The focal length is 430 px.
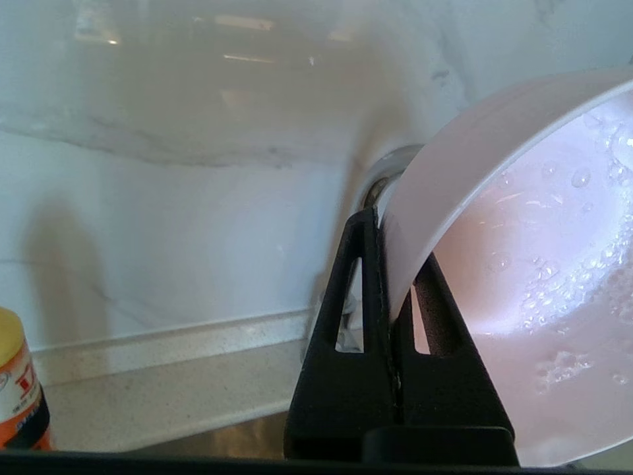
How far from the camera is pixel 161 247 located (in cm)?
46.0

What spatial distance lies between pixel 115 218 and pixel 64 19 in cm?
17.4

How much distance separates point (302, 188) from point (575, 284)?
1.166 ft

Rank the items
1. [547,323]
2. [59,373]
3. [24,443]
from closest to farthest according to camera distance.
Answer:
[547,323] → [24,443] → [59,373]

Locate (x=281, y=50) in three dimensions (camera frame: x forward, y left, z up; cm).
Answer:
(39.5, 3.1, 17.1)

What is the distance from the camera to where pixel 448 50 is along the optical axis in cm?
47.2

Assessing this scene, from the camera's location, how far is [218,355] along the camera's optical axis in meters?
0.520

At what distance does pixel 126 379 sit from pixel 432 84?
47.8cm

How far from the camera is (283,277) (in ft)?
1.797

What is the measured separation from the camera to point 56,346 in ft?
1.529

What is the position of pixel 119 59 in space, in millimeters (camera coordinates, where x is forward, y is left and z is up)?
(353, 159, 144)

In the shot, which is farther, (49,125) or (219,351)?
(219,351)

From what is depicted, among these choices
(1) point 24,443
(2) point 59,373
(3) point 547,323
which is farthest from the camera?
(2) point 59,373

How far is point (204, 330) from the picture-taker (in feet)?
1.716

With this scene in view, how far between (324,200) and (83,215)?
255 millimetres

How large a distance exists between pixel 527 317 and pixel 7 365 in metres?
0.327

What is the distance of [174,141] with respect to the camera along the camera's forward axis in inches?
15.94

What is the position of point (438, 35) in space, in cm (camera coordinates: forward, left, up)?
(45.9, -13.3, 21.8)

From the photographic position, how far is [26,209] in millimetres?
390

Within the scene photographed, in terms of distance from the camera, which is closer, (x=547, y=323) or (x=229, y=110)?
(x=547, y=323)

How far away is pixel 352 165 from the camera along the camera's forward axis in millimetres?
505

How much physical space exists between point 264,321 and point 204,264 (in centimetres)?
11.5

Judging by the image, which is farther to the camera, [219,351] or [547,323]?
[219,351]
